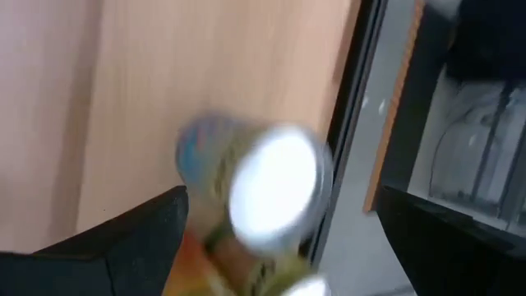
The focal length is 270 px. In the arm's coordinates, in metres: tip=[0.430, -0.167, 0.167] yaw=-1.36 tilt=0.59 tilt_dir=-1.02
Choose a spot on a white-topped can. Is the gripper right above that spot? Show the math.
White-topped can: pixel (271, 189)
Spot straight below the gripper: (258, 181)
Offset right in the picture ~ 0.008 m
Offset up in the picture ~ -0.005 m
Picture right, in the arm's axes = (cos(yaw), sin(yaw)) = (cos(-1.36), sin(-1.36)) = (0.209, -0.978)
Picture up, in the arm's axes = (-sin(yaw), cos(yaw)) = (0.978, 0.209)
Move = offset right * picture right + offset up * picture up = 0.008 * (0.209, -0.978) + (-0.005) * (0.978, 0.209) = (-0.003, -0.009) m
New position = tip + move = (0.430, -0.167) + (-0.003, -0.009) = (0.427, -0.176) m
Distance to move = sqrt((-0.003)**2 + (-0.009)**2) = 0.009 m
Lined up (within 0.02 m)? 0.009 < 0.02, so yes
